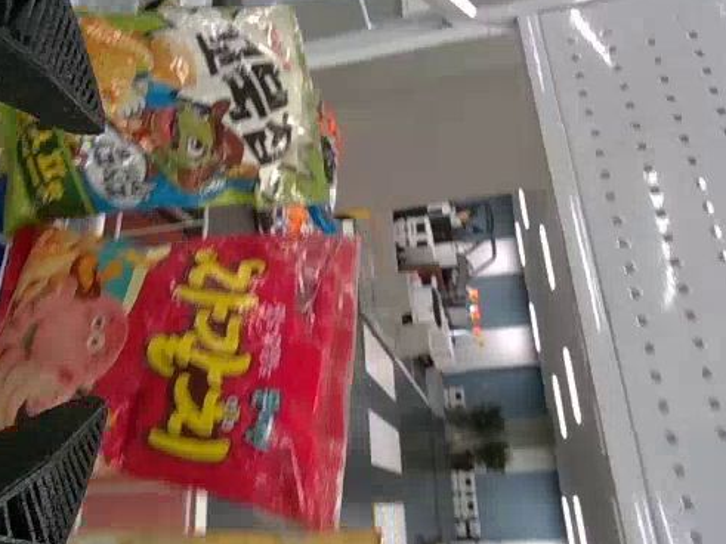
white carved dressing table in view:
0
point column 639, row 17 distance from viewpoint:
0.397 m
